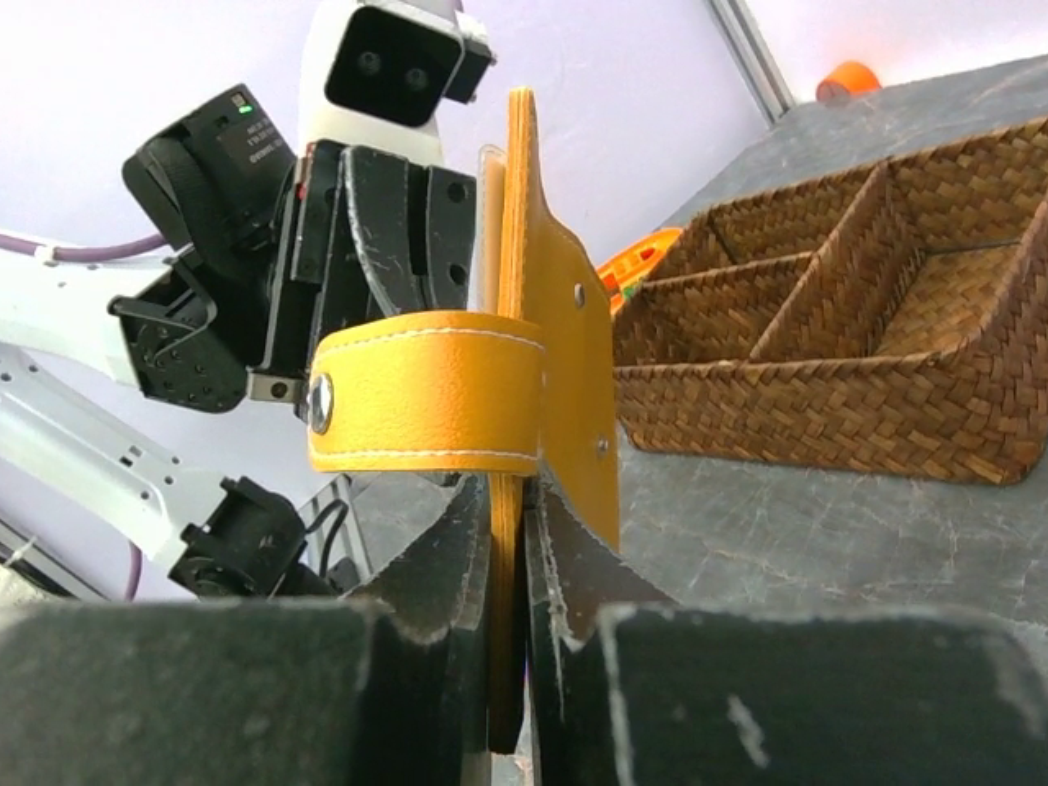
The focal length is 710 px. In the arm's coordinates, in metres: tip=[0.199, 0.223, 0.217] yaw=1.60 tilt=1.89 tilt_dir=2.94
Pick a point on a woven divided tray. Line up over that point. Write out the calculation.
Woven divided tray: pixel (852, 326)
Spot straight below the gripper: below the picture
Error right in the picture ≈ 0.119 m
Error up in the picture ≈ 0.262 m
Picture right, in the arm's axes = (cos(yaw), sin(yaw)) = (cos(1.60), sin(1.60)) = (-0.029, 1.000)
Picture up, in the arm's axes = (-sin(yaw), cos(yaw)) = (-1.000, -0.029)
Move = error right * picture right + error up * picture up = 0.119 * (-0.029, 1.000) + 0.262 * (-1.000, -0.029) = (-0.265, 0.111) m
Goal = tip + move = (0.199, 0.223) + (-0.265, 0.111) = (-0.066, 0.334) m
Distance to move = sqrt((-0.265)^2 + 0.111^2) = 0.287 m
Lined up already (within 0.02 m)? 0.287 >= 0.02, so no
